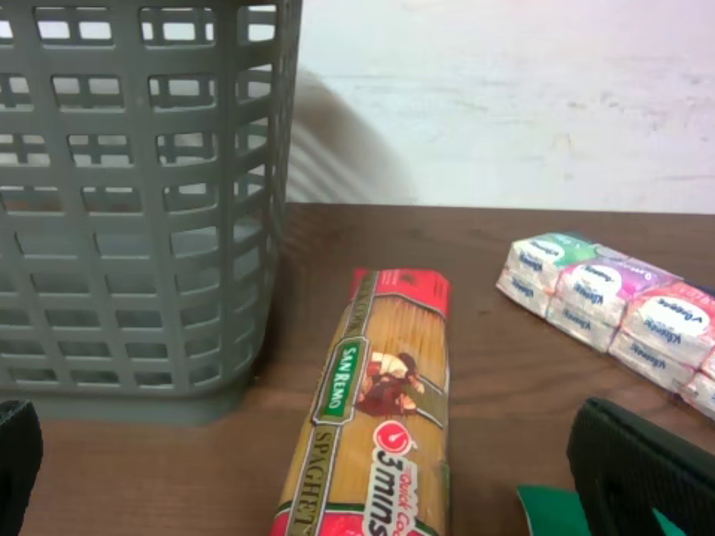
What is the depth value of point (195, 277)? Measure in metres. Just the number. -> 0.233
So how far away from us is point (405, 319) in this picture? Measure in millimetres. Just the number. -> 355
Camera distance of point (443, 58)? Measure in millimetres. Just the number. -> 532
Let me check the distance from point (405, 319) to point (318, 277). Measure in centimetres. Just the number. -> 13.4
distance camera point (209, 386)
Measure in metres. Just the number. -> 0.274
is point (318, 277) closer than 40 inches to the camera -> yes
